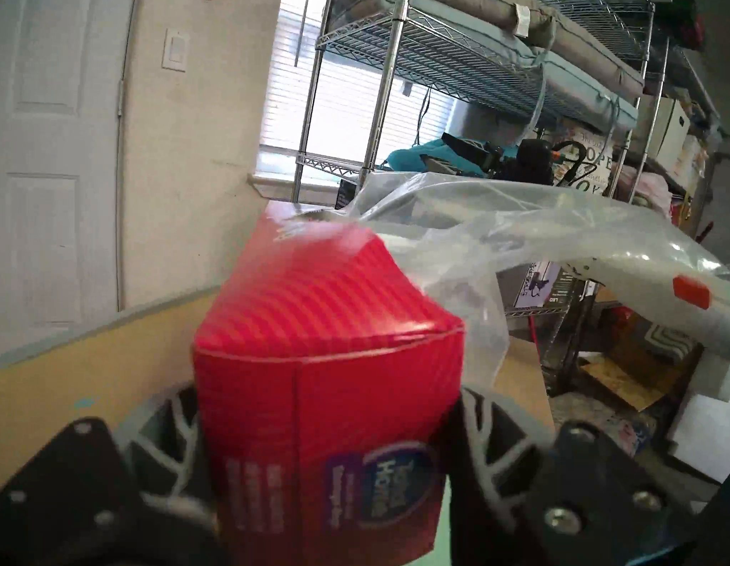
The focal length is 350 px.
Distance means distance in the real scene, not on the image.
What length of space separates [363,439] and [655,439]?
8.311ft

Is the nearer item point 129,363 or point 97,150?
point 129,363

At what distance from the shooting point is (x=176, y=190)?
1.049 metres

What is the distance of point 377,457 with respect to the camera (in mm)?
82

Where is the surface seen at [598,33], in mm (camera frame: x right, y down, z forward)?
(1136, -1183, 1416)

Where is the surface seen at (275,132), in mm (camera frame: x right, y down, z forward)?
(-312, -539, 1182)

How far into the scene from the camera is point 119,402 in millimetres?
245

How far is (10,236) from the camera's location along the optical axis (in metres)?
0.854

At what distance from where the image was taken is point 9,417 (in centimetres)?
19.0

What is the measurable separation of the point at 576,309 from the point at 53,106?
7.498 feet

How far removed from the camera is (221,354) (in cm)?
7.1

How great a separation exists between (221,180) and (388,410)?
1193mm

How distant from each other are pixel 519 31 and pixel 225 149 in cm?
94.1

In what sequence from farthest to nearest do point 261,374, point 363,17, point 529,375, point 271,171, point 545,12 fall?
point 271,171 → point 545,12 → point 363,17 → point 529,375 → point 261,374

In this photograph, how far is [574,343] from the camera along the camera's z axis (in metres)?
1.813

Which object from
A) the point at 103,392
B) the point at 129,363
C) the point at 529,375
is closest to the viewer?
the point at 103,392

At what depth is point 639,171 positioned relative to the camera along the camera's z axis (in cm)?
151.3

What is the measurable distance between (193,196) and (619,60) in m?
1.586

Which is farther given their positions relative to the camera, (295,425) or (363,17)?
(363,17)

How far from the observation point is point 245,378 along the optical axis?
0.071 meters

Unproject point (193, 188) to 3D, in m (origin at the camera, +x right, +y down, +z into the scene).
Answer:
(-0.562, -0.311, 1.071)

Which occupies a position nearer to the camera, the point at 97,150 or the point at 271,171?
the point at 97,150

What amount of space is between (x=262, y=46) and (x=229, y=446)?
1231 millimetres
